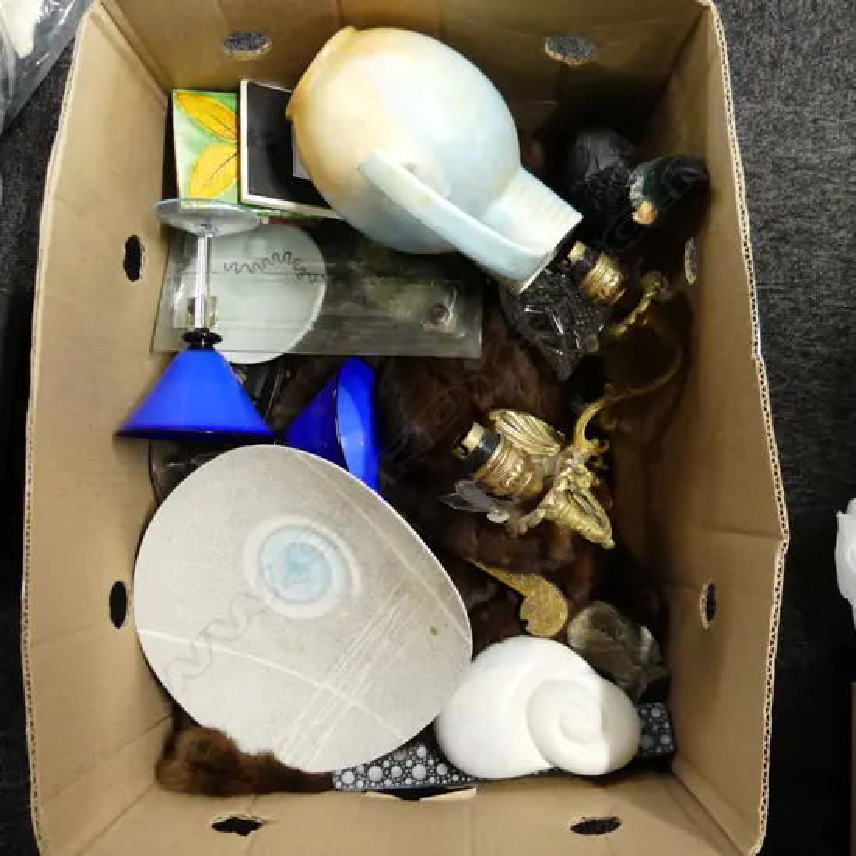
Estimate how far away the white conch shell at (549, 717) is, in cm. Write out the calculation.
Edge pixels: (433, 722), (639, 722)
Real size ≈ 13.6 cm
Apparent size = 639 − 433 = 206 px
Focal length ≈ 990 px
Distance = focal length × real size / apparent size = 990 × 13.6 / 206 = 65.4 cm
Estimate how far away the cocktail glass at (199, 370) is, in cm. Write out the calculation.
Edge pixels: (195, 200), (195, 440)
Real size ≈ 16.2 cm
Apparent size = 440 − 200 = 240 px
Distance = focal length × real size / apparent size = 990 × 16.2 / 240 = 66.8 cm
